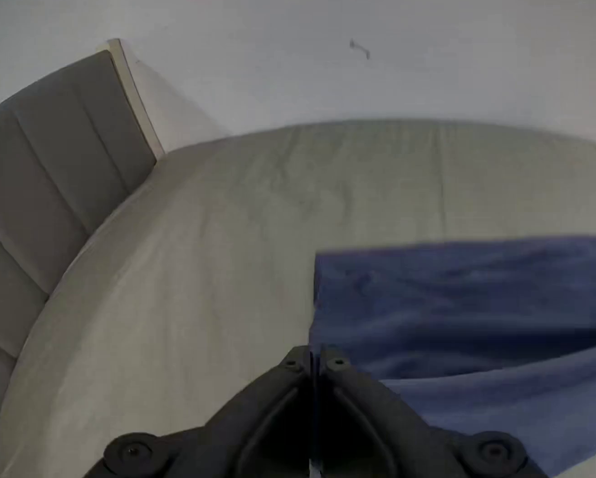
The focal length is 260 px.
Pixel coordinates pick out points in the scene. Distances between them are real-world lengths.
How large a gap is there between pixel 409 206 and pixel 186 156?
0.525m

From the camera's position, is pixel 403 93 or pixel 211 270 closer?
pixel 211 270

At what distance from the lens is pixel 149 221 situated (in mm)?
393

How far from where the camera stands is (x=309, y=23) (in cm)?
41.4

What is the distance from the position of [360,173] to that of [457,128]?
275 mm

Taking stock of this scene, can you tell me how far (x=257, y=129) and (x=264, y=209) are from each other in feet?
1.209

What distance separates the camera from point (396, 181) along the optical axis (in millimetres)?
329

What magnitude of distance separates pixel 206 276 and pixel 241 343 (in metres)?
0.097

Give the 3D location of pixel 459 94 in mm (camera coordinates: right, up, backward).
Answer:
(357, 329, -445)

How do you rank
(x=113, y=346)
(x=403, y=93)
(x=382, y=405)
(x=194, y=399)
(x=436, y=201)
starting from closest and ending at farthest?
(x=382, y=405) < (x=194, y=399) < (x=113, y=346) < (x=436, y=201) < (x=403, y=93)

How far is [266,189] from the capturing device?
14.81 inches

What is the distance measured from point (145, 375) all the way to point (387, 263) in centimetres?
25.7

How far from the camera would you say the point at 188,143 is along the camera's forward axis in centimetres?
67.1

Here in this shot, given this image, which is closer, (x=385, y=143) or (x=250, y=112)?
(x=385, y=143)

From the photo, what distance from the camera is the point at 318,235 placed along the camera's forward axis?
28.4 centimetres

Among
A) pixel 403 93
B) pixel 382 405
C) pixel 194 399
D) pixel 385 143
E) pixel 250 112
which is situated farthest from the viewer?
pixel 250 112

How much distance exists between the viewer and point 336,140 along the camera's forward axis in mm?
455

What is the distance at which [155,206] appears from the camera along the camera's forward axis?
42.8 cm

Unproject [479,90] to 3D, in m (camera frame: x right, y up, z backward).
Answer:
(0.402, 0.339, -0.423)

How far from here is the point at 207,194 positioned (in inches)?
16.05

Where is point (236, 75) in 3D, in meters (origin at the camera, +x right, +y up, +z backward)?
(-0.149, 0.384, -0.521)

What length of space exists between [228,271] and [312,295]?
100 millimetres

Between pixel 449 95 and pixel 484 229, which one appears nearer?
pixel 484 229
